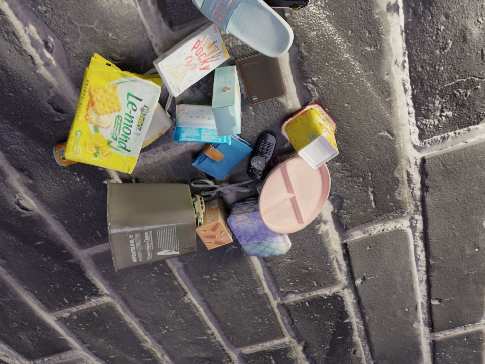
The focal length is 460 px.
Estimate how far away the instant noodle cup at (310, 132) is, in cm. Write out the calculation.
Edge pixels: (296, 112), (331, 159)
True span ≈ 14.2 cm
Span in pixels = √((331 - 296)² + (159 - 112)²) = 59 px
Distance = focal length × true span / span in pixels = 460 × 14.2 / 59 = 110.7 cm
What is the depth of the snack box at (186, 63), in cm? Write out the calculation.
Edge pixels: (162, 81), (222, 37)
True span ≈ 15.6 cm
Span in pixels = √((222 - 162)² + (81 - 37)²) = 74 px
Distance = focal length × true span / span in pixels = 460 × 15.6 / 74 = 97.0 cm
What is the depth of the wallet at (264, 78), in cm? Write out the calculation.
Edge pixels: (254, 52), (268, 100)
True span ≈ 11.4 cm
Span in pixels = √((268 - 254)² + (100 - 52)²) = 50 px
Distance = focal length × true span / span in pixels = 460 × 11.4 / 50 = 104.9 cm
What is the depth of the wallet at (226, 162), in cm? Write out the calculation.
Edge pixels: (204, 172), (240, 137)
True span ≈ 13.0 cm
Span in pixels = √((240 - 204)² + (172 - 137)²) = 50 px
Distance = focal length × true span / span in pixels = 460 × 13.0 / 50 = 119.6 cm
